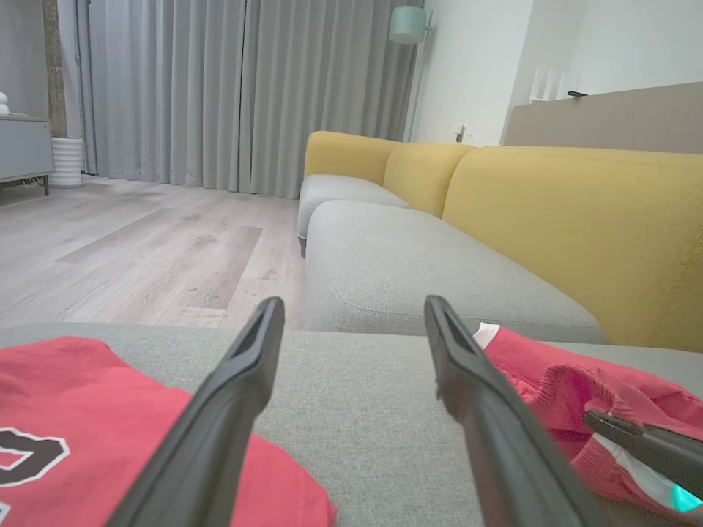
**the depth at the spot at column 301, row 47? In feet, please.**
about 10.7 feet

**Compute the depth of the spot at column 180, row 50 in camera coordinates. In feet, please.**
about 10.3 feet

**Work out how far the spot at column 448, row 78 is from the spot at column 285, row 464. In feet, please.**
about 9.4 feet

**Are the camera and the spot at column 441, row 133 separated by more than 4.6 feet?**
yes

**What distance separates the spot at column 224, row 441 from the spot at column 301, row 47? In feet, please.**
about 12.4 feet

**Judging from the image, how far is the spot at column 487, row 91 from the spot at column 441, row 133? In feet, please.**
about 2.0 feet

